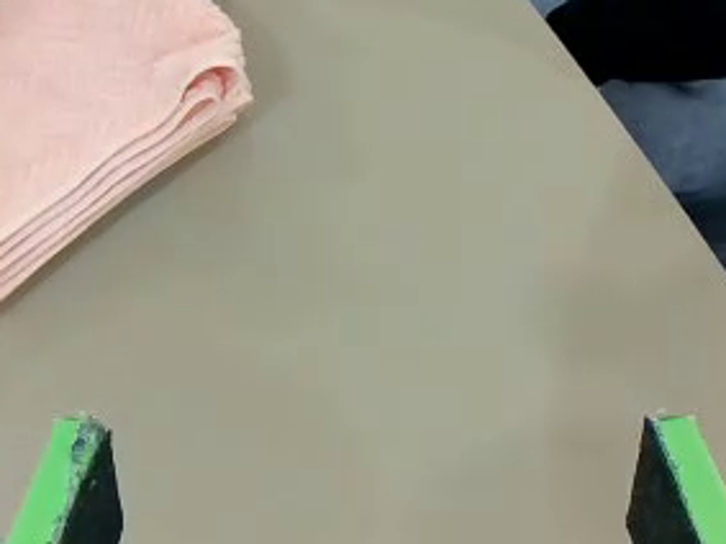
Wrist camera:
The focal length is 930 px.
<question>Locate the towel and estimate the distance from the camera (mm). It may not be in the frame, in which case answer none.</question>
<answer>(19, 91), 543 mm</answer>
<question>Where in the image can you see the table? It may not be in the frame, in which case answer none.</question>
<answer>(493, 334)</answer>
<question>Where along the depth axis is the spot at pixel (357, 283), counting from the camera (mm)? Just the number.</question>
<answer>634</answer>
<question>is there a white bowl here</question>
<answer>no</answer>
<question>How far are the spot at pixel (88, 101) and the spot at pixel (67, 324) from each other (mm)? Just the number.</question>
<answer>151</answer>
